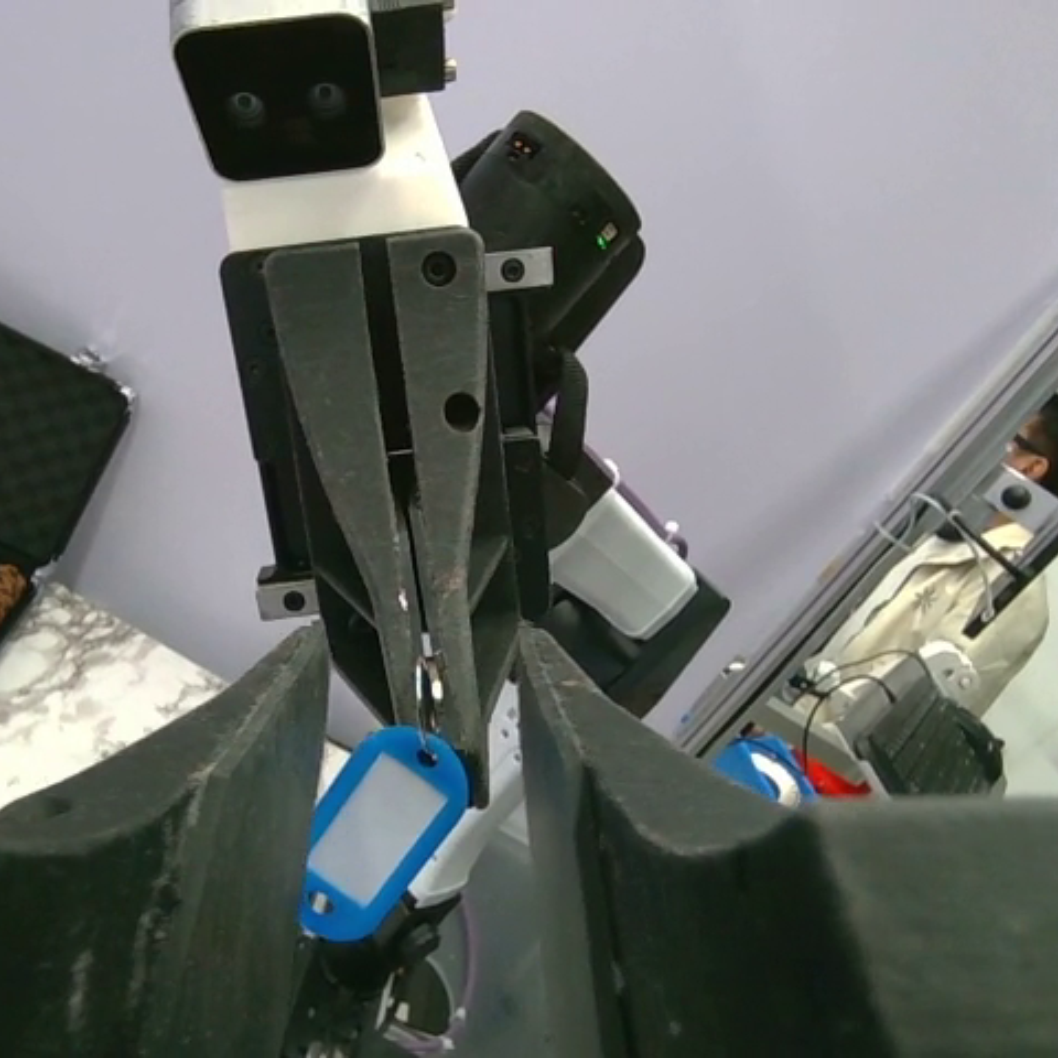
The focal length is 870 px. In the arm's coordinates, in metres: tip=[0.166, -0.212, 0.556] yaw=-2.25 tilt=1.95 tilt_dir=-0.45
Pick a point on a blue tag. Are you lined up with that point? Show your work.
Blue tag: at (395, 803)
Where the gripper would land if lowered vertically: (379, 710)
Error right in the picture ≈ 0.009 m
Error up in the picture ≈ -0.009 m
Picture right, in the arm's axes = (cos(yaw), sin(yaw)) = (cos(-2.25), sin(-2.25)) = (-0.628, -0.778)
Picture up, in the arm's axes = (-sin(yaw), cos(yaw)) = (0.778, -0.628)
Move = error right · picture right + error up · picture up = 0.009 · (-0.628, -0.778) + (-0.009) · (0.778, -0.628) = (-0.013, -0.001) m
Target = tip + move = (0.166, -0.212) + (-0.013, -0.001) = (0.153, -0.213) m
Distance to move = √((-0.013)² + (-0.001)²) = 0.013 m
Lined up (within 0.02 m)? 0.013 < 0.02, so yes
